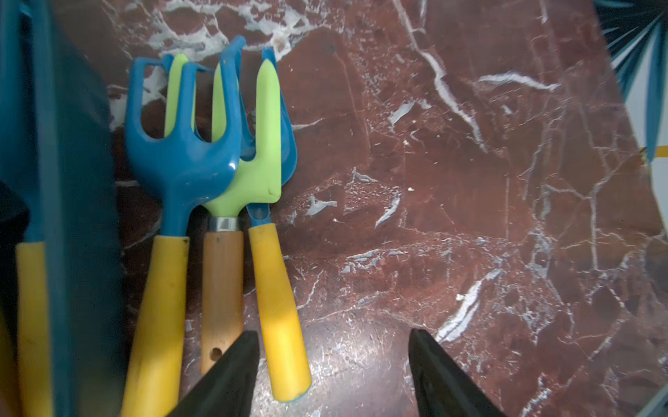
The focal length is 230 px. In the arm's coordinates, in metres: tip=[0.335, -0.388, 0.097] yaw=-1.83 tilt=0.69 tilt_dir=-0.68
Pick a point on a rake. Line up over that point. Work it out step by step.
Rake: pixel (278, 307)
Spot straight below the gripper: (298, 298)
Offset right in the picture ~ -0.017 m
Offset up in the picture ~ 0.001 m
Picture right, in the arm's axes = (cos(yaw), sin(yaw)) = (cos(-1.83), sin(-1.83)) = (-0.256, -0.967)
Picture up, in the arm's axes = (-sin(yaw), cos(yaw)) = (0.967, -0.256)
Move = offset right * picture right + offset up * picture up = -0.017 * (-0.256, -0.967) + 0.001 * (0.967, -0.256) = (0.005, 0.016) m
Goal = tip + move = (0.335, -0.388) + (0.005, 0.016) = (0.340, -0.372) m
Length of the move = sqrt(0.005**2 + 0.016**2) = 0.017 m
Lined up already (within 0.02 m)? 0.017 < 0.02, so yes
